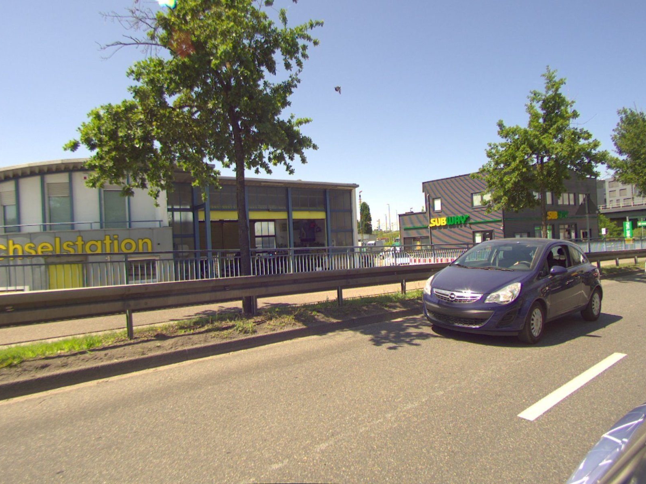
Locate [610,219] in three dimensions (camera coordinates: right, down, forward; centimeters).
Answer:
(5381, -415, 7944)

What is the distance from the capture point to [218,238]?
33.0 m

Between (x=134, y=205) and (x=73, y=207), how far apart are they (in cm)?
249

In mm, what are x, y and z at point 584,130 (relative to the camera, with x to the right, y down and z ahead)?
(9413, -3890, 15212)

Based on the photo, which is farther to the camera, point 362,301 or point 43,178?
point 43,178

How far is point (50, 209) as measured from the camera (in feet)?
55.5

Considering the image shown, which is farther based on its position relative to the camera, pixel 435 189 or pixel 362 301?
pixel 435 189

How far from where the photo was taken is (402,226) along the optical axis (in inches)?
1590

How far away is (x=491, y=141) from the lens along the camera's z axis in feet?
50.9

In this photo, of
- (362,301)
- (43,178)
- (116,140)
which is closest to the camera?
(116,140)

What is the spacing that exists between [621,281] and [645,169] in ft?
37.2

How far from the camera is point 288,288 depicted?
260 inches

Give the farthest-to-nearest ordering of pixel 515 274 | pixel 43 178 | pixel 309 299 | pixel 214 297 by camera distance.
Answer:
pixel 43 178, pixel 309 299, pixel 515 274, pixel 214 297

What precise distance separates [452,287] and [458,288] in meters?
0.13

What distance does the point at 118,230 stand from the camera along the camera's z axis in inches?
648

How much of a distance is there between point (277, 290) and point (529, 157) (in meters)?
11.8

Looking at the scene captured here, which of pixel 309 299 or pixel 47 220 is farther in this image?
pixel 47 220

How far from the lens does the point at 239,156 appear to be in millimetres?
8325

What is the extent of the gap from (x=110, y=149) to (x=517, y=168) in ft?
42.7

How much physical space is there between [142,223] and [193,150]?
11830mm

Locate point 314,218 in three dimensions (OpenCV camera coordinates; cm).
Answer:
(-59, -152, 2666)

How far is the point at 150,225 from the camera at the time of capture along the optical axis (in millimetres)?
18380

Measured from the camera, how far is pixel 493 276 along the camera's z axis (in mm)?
6109
